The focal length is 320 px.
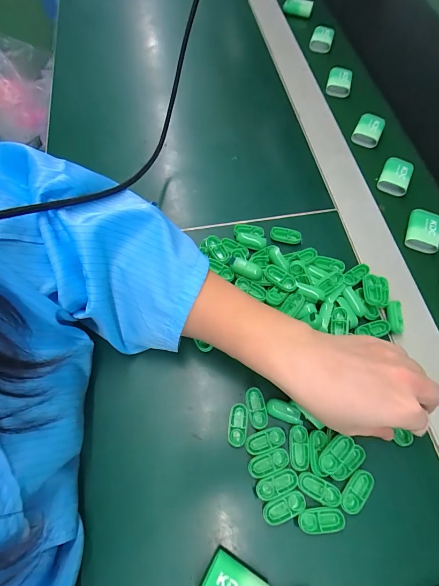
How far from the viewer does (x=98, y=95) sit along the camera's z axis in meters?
1.130

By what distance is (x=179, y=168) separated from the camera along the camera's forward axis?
43.4 centimetres

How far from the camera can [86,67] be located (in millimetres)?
1019

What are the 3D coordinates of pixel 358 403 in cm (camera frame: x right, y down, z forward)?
(9.5, 7.5, 21.8)

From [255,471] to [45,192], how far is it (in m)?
0.268

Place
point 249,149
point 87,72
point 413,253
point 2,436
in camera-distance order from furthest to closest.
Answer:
point 87,72 → point 249,149 → point 413,253 → point 2,436

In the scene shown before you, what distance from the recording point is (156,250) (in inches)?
10.09

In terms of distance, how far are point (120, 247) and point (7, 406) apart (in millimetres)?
133

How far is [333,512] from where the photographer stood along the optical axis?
24.5cm

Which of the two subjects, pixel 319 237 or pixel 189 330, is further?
pixel 319 237

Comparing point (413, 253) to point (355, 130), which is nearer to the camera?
point (413, 253)

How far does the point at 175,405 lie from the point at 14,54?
1791 mm

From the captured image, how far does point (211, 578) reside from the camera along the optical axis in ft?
0.731

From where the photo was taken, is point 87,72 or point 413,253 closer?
point 413,253

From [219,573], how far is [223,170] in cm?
41.5

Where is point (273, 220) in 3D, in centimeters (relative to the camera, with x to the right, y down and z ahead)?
(6.4, -8.5, 37.7)

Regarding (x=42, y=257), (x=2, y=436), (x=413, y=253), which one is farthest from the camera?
(x=413, y=253)

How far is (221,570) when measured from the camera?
8.86 inches

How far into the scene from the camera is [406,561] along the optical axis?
0.244 m

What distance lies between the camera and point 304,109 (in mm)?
565

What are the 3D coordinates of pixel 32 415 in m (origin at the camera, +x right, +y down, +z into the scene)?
(-0.122, 0.081, 0.209)

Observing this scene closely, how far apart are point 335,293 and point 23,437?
281mm

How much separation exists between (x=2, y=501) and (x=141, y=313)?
143 millimetres
